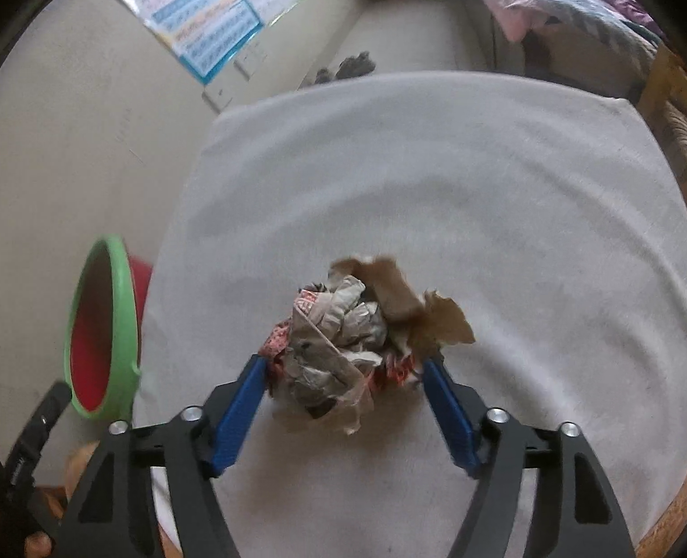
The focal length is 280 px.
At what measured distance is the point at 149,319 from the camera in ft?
0.731

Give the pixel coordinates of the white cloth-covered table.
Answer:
[477,177]

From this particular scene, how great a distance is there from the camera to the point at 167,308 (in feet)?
0.712

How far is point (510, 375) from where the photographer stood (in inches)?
4.85

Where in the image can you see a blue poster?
(210,26)

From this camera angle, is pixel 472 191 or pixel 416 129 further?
pixel 416 129

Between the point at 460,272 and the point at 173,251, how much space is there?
0.832 ft

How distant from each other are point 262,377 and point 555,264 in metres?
0.173

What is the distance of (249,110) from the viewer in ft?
0.891

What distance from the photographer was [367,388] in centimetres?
10.8

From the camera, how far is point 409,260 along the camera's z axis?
0.162 metres

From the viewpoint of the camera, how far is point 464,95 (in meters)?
0.186

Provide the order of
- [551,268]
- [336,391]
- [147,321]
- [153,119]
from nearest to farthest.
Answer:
[336,391] < [551,268] < [147,321] < [153,119]

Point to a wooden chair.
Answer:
[669, 89]

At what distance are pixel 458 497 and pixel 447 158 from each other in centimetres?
22.1

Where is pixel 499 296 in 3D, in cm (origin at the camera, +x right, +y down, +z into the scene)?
(8.9, 0.9, 13.9)

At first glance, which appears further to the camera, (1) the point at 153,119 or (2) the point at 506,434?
(1) the point at 153,119

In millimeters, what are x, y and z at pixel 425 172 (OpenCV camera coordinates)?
(57, -74, 176)

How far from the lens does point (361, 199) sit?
0.608 ft

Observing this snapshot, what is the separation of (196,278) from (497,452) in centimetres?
23.8
